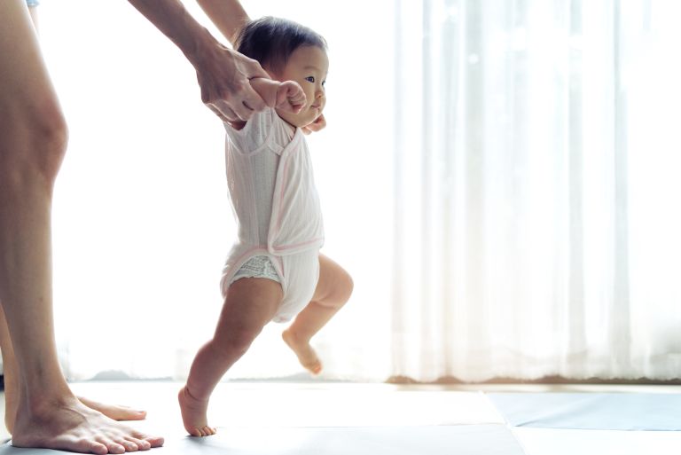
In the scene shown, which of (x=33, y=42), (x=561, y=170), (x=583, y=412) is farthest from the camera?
(x=561, y=170)

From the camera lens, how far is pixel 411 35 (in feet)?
6.46

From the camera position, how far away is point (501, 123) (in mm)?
1984

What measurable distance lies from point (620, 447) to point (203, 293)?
42.7 inches

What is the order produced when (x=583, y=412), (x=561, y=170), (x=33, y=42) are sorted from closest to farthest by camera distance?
(x=33, y=42), (x=583, y=412), (x=561, y=170)

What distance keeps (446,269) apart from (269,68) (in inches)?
31.5

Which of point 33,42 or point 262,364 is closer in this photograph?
point 33,42

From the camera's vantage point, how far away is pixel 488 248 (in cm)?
199

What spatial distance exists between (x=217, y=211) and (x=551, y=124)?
88 centimetres

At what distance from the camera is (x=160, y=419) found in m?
1.60

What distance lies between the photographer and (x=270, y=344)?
200 centimetres

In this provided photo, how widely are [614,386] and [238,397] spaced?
935 millimetres

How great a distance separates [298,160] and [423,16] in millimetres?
740

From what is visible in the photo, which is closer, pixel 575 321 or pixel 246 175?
pixel 246 175

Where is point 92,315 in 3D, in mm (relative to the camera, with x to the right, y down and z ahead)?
(-643, 228, 2025)

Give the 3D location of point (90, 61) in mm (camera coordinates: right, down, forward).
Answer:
(-647, -430, 2023)

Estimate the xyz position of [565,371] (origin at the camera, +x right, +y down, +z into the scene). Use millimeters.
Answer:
(570, 365, 1980)

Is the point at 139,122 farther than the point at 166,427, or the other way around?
the point at 139,122

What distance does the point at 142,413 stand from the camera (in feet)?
5.22

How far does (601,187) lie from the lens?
1.98 meters

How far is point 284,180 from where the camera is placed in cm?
140

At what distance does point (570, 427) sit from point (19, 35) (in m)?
1.22

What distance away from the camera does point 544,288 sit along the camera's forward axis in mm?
1990
